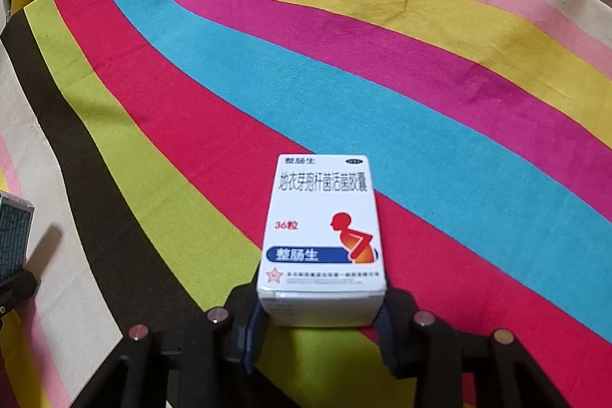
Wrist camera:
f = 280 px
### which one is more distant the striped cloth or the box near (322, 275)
the striped cloth

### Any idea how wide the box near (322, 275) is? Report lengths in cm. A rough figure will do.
4 cm

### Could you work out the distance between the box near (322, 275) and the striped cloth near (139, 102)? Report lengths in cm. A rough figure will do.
26 cm

